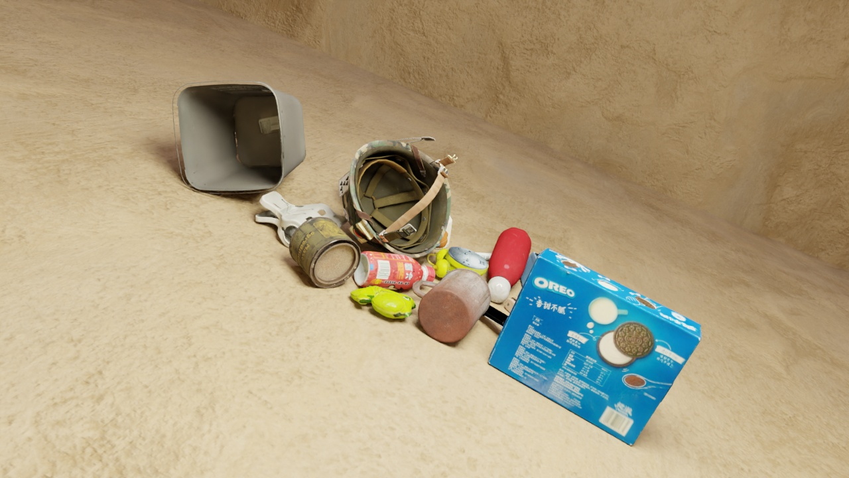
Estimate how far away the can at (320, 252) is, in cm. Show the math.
Edges: (299, 225), (350, 277)
Real span: about 11.4 cm
Apparent span = sqrt((350 - 299)^2 + (277 - 225)^2) = 73 px
Focal length: about 610 px
Distance from the camera = focal length * real span / apparent span = 610 * 11.4 / 73 = 95.3 cm
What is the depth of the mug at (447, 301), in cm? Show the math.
Edges: (412, 289), (489, 289)
Real span: about 12.1 cm
Apparent span = 489 - 412 = 77 px
Distance from the camera = focal length * real span / apparent span = 610 * 12.1 / 77 = 95.9 cm
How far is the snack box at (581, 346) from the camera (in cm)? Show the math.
Edges: (515, 299), (672, 385)
Real span: about 25.6 cm
Apparent span = sqrt((672 - 515)^2 + (385 - 299)^2) = 179 px
Distance from the camera = focal length * real span / apparent span = 610 * 25.6 / 179 = 87.2 cm
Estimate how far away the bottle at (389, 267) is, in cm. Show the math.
Edges: (355, 269), (435, 275)
Real span: about 13.5 cm
Apparent span = sqrt((435 - 355)^2 + (275 - 269)^2) = 80 px
Distance from the camera = focal length * real span / apparent span = 610 * 13.5 / 80 = 102.9 cm
